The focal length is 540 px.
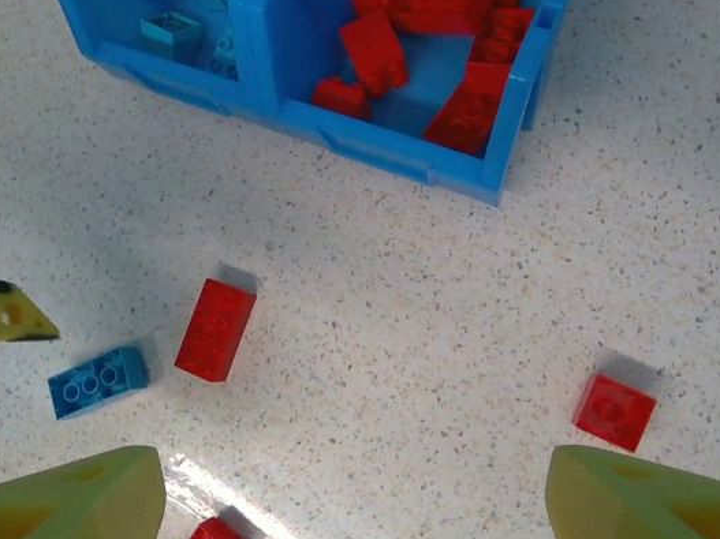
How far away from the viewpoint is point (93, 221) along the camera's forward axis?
41.1cm

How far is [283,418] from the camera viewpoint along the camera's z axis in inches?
13.86

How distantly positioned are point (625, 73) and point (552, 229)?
110mm

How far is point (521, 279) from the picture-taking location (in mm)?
332

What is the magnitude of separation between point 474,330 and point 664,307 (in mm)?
109

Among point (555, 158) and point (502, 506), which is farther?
point (555, 158)

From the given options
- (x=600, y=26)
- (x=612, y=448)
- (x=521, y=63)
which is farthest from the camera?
(x=600, y=26)

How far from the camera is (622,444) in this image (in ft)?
0.944

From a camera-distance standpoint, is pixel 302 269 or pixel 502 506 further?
pixel 302 269

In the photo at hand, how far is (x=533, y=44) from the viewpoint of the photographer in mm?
239

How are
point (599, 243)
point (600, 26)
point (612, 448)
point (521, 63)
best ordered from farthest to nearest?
point (600, 26) → point (599, 243) → point (612, 448) → point (521, 63)

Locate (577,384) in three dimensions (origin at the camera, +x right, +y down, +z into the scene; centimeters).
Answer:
(12.7, 6.7, 31.5)

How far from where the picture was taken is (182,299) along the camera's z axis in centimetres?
38.3

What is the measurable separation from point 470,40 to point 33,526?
365 millimetres

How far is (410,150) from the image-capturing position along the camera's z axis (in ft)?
0.994

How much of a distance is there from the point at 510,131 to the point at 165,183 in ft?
0.859

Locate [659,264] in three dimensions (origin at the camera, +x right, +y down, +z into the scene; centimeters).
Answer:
(17.5, -0.3, 31.6)

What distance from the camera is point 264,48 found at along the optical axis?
11.48 inches

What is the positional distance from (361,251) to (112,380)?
198 millimetres

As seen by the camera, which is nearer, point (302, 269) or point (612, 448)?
point (612, 448)

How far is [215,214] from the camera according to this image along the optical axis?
38.8 cm

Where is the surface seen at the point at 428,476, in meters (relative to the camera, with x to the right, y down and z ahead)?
(0.042, 0.127, 0.326)

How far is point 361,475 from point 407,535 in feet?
0.146
